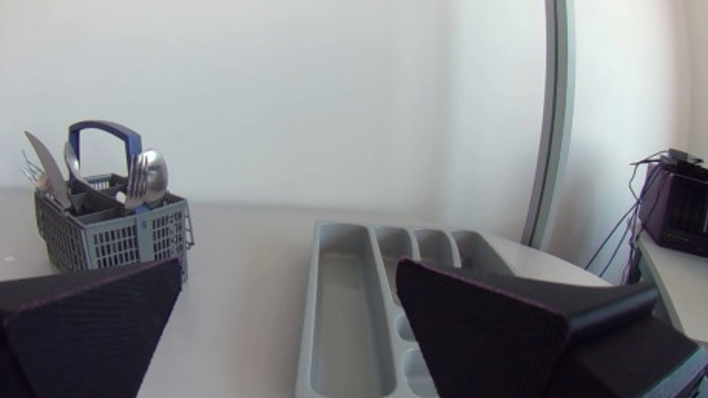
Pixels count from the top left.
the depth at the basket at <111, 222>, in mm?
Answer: Depth: 302mm.
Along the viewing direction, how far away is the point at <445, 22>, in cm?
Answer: It's about 76.0cm away.
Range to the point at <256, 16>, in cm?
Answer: Maybe 67.5cm.
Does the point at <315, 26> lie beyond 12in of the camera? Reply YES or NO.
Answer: YES
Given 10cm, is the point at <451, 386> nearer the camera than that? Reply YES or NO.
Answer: YES
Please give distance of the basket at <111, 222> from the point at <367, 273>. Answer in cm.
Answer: Straight line: 33.2cm.
